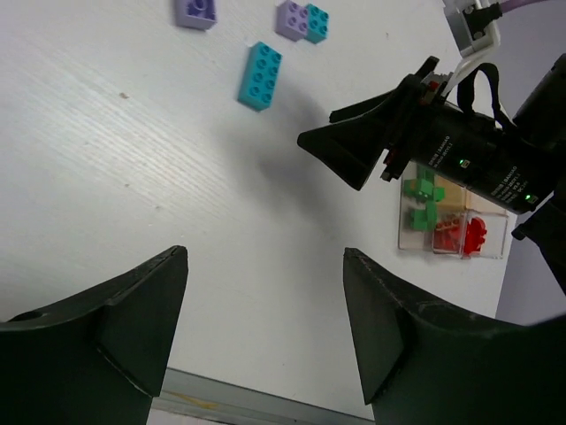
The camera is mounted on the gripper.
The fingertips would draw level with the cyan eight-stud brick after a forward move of 26.6 centimetres.
